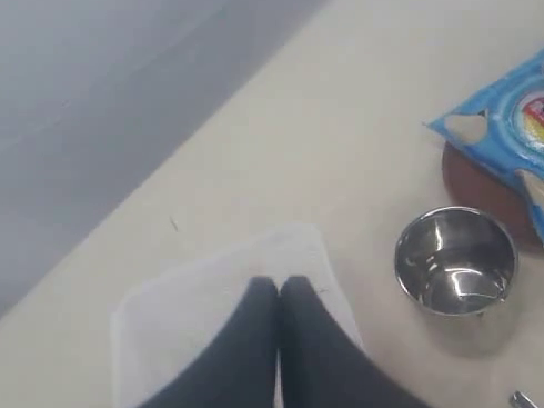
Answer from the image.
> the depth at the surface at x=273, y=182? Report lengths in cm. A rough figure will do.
roughly 49 cm
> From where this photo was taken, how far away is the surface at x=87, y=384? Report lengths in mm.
roughly 462 mm
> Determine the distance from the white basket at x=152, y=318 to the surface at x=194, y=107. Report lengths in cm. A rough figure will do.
roughly 27 cm
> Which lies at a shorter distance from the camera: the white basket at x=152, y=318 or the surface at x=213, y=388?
the surface at x=213, y=388
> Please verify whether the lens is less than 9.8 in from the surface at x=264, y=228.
no
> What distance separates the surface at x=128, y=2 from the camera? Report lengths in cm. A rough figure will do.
roughly 52 cm
